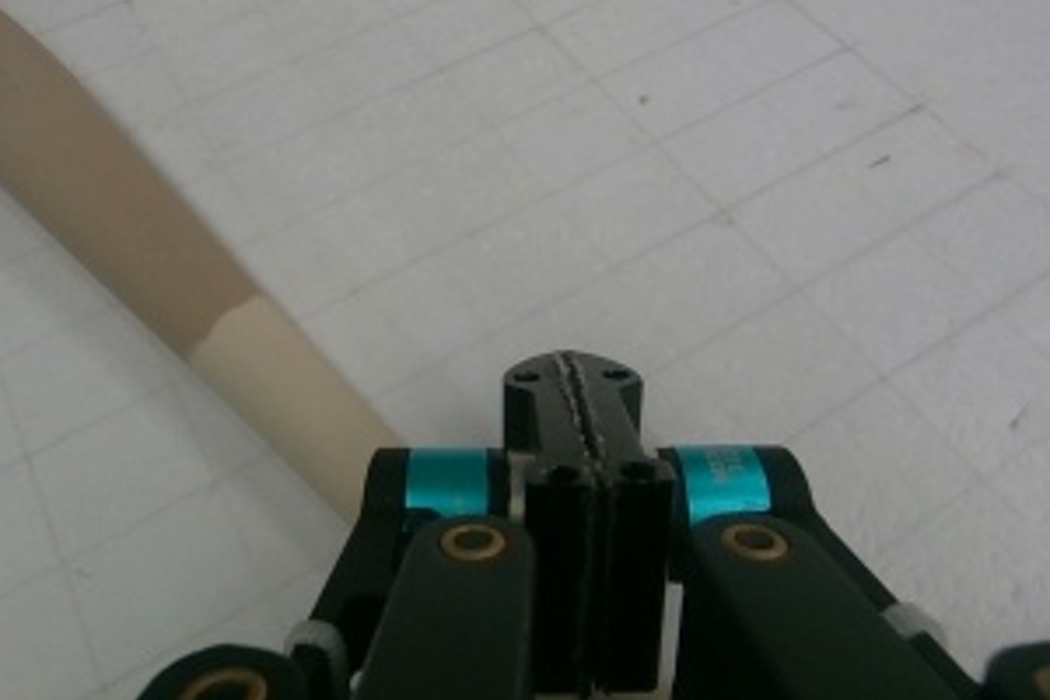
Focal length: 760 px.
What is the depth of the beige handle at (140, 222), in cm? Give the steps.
Real span ≈ 2.0 cm
Edges: (93, 270), (172, 191)
Span in the image = √((172 - 93)² + (270 - 191)²) = 112 px
Distance from the camera = focal length × real span / span in the image = 760 × 2.0 / 112 = 13.6 cm
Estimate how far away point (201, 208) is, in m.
0.14
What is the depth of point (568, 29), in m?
0.15
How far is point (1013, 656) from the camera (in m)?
0.06
